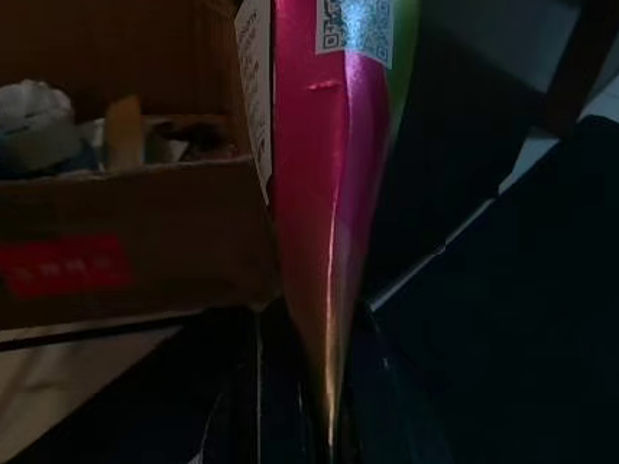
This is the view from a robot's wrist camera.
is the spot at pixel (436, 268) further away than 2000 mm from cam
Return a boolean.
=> False
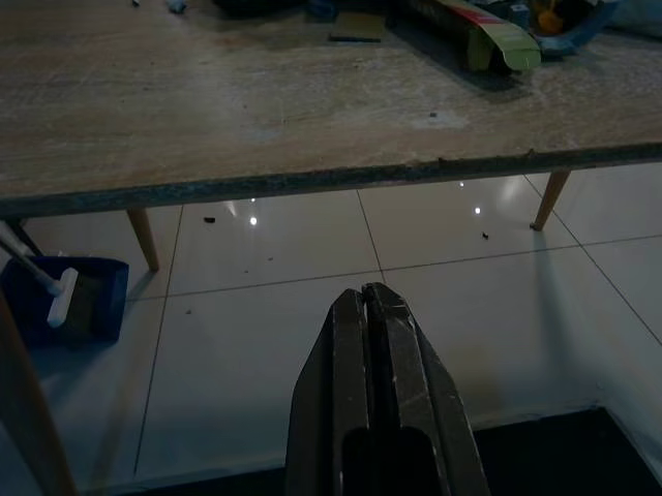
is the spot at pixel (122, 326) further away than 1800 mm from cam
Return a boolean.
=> False
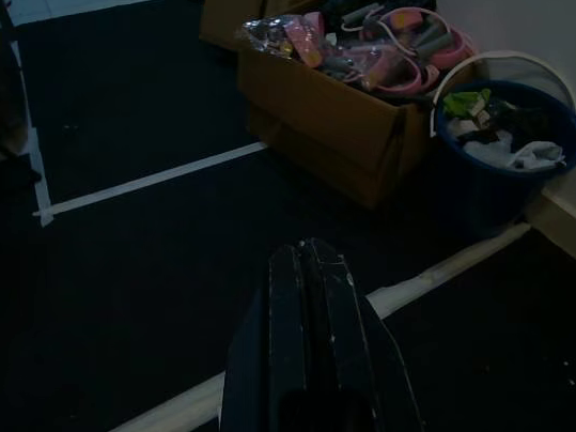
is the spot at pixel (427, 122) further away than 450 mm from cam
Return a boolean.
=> True
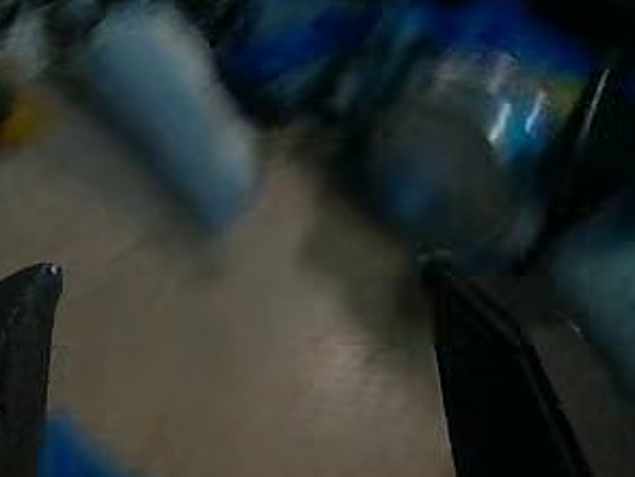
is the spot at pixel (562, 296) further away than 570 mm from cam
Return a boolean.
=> False
